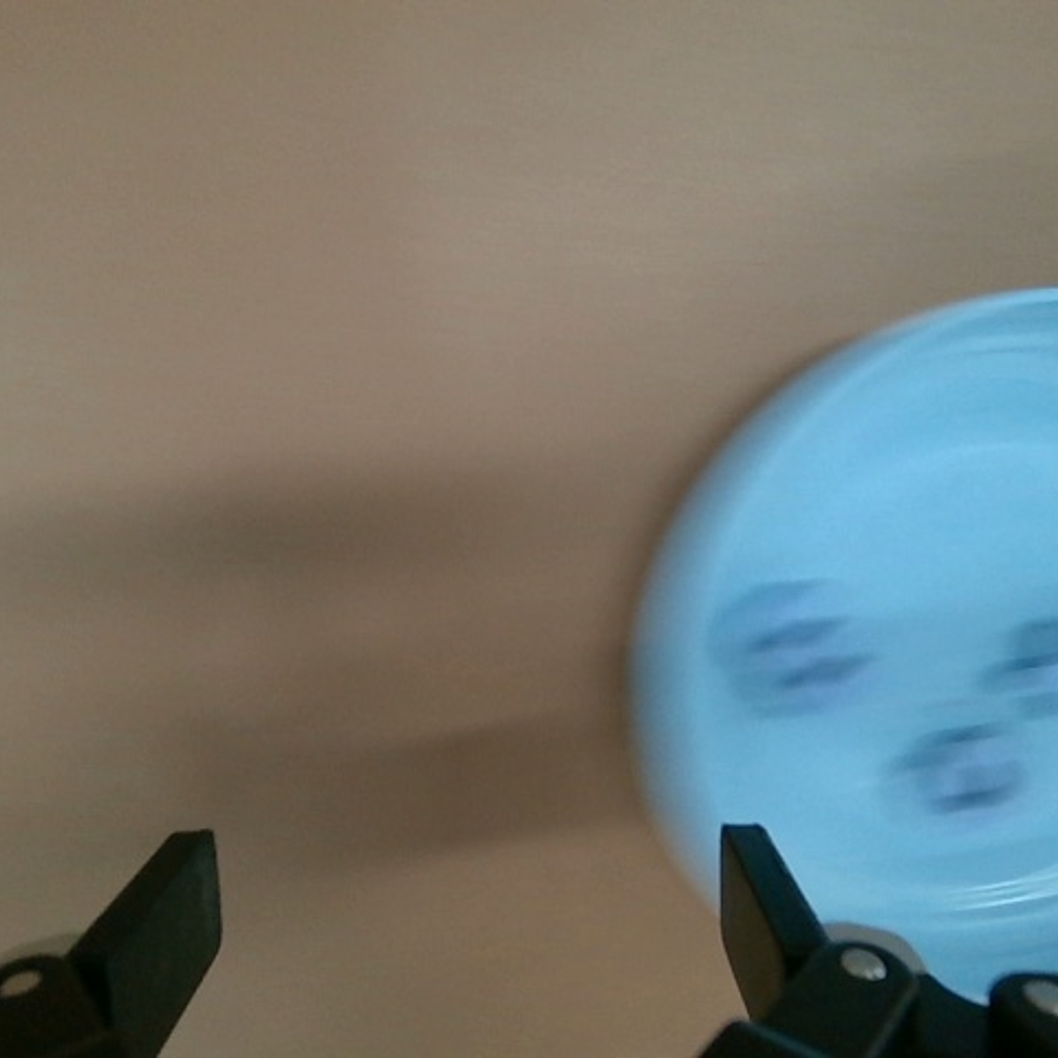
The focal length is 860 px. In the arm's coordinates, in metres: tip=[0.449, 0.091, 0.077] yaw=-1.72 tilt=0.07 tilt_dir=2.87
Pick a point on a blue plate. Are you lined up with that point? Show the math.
Blue plate: at (962, 441)
Going straight down, the gripper lands at: (487, 689)
Offset right in the image ≈ 0.128 m
Offset up in the image ≈ 0.069 m
Image right, in the arm's axes = (cos(yaw), sin(yaw)) = (cos(-1.72), sin(-1.72)) = (-0.149, -0.989)
Image up, in the arm's axes = (-sin(yaw), cos(yaw)) = (0.989, -0.149)
Move = offset right × image right + offset up × image up = 0.128 × (-0.149, -0.989) + 0.069 × (0.989, -0.149) = (0.049, -0.137) m
New position = tip + move = (0.449, 0.091) + (0.049, -0.137) = (0.498, -0.046) m
Length of the move = √(0.049² + (-0.137)²) = 0.145 m
Lined up (within 0.02 m)? 0.145 ≥ 0.02, so no
